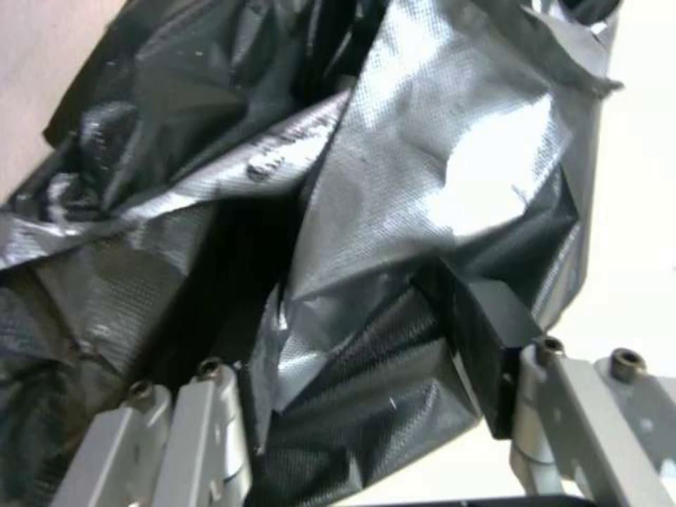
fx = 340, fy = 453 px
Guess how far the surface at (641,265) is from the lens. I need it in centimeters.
21.7 cm
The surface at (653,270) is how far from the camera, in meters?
0.215 m
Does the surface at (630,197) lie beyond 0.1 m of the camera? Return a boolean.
true
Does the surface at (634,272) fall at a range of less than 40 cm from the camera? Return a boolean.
true
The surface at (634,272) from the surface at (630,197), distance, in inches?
1.4 in
